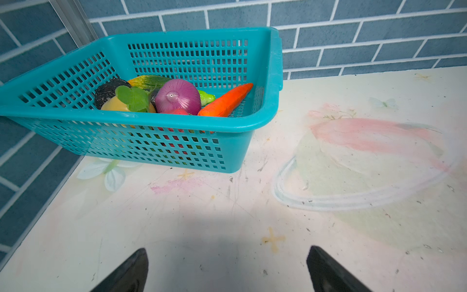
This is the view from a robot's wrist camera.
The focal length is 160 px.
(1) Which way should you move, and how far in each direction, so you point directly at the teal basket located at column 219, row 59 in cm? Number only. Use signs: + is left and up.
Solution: (+1.1, +10.9)
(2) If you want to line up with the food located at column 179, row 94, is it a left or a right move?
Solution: left
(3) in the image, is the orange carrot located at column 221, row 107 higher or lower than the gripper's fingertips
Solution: higher
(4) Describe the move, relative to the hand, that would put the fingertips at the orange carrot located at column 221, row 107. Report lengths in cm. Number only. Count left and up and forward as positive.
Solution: (+0.7, +3.7, +21.7)
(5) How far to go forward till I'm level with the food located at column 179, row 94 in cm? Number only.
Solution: 21.1
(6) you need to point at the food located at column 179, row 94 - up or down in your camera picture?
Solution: up
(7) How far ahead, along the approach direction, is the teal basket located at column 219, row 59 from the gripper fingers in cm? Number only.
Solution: 31.7
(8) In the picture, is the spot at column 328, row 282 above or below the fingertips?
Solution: below
